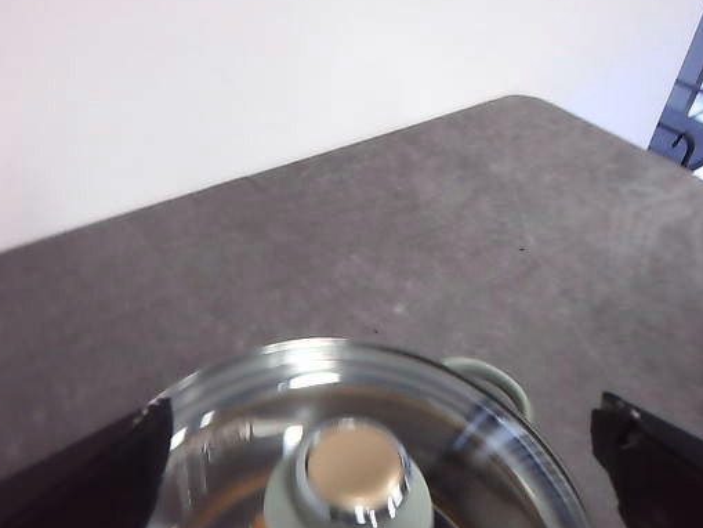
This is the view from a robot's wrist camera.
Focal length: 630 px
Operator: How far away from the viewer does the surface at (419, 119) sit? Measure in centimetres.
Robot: 92
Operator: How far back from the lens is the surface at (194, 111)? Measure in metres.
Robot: 0.68
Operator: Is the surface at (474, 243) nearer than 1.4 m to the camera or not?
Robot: yes
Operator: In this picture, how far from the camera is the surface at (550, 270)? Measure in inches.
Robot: 27
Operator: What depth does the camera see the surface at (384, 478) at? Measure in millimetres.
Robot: 244
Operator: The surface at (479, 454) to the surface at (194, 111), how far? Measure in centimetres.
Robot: 49
